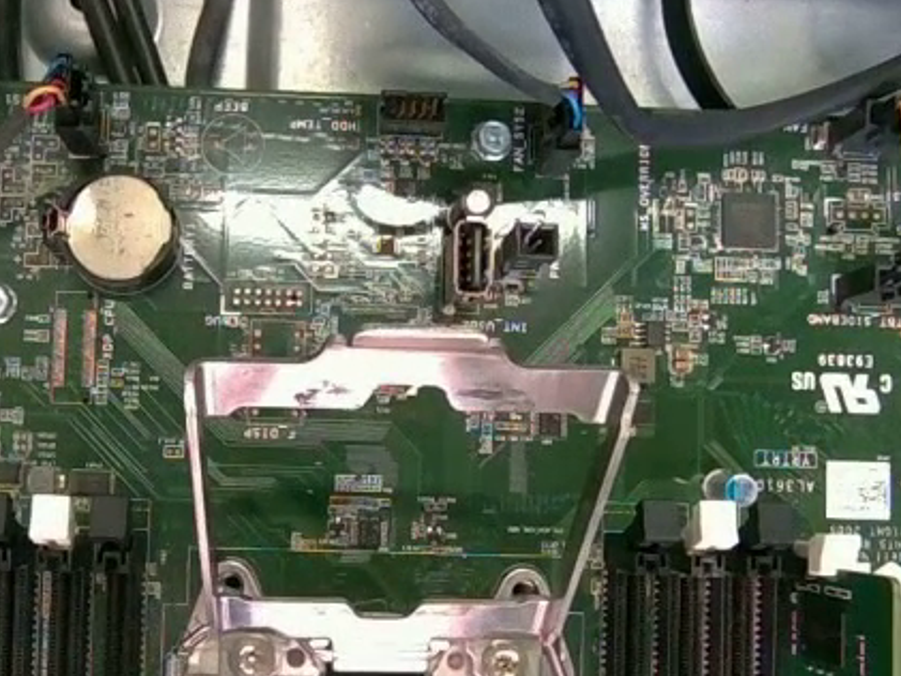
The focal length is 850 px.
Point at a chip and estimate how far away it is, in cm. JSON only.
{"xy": [750, 225], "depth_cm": 16.7}
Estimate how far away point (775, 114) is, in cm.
16.0
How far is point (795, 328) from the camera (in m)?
0.17
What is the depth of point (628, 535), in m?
0.15
